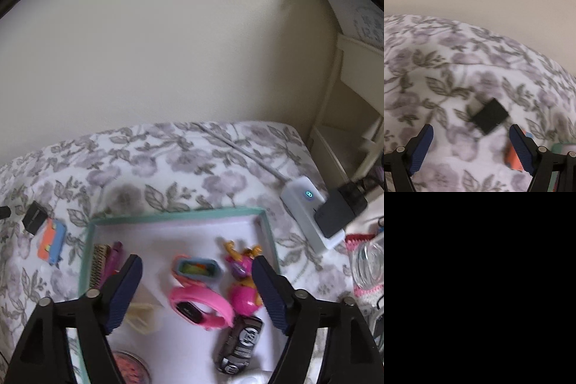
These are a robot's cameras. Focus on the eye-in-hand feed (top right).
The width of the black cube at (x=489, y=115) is 3.6 cm.
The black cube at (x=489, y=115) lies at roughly 17.9 cm from the camera.
